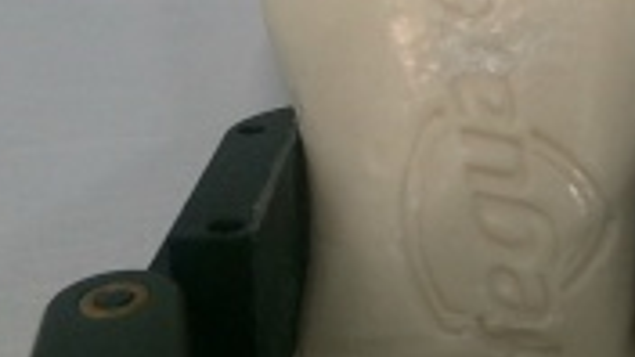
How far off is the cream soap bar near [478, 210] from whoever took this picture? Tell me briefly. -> 7cm, roughly.
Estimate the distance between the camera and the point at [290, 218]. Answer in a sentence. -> It's roughly 8cm from the lens.
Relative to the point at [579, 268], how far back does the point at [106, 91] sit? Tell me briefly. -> 4cm behind.
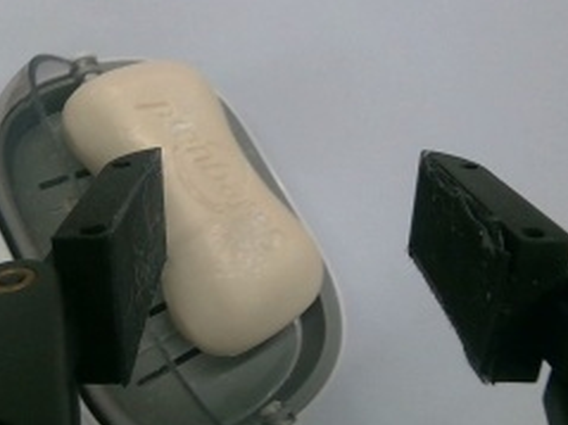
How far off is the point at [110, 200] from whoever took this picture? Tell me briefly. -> 8cm, roughly.
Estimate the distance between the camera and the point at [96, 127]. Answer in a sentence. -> It's roughly 14cm from the lens.
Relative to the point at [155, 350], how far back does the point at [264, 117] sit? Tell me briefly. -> 7cm behind.
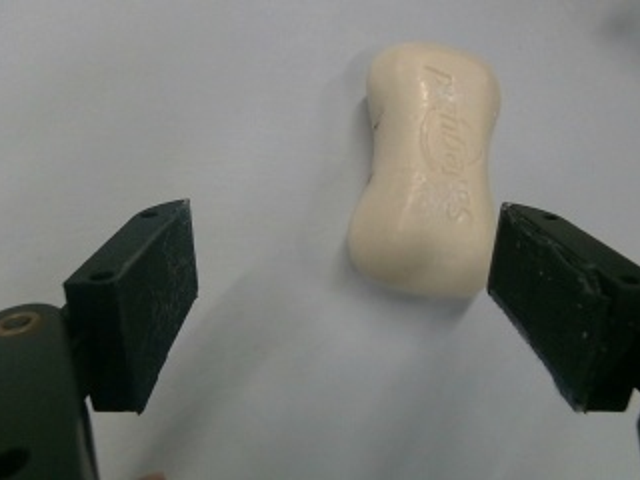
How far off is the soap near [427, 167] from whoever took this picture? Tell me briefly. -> 14cm, roughly.
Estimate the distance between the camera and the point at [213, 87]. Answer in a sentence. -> It's roughly 17cm from the lens.
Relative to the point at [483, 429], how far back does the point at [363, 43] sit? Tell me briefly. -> 4cm behind.
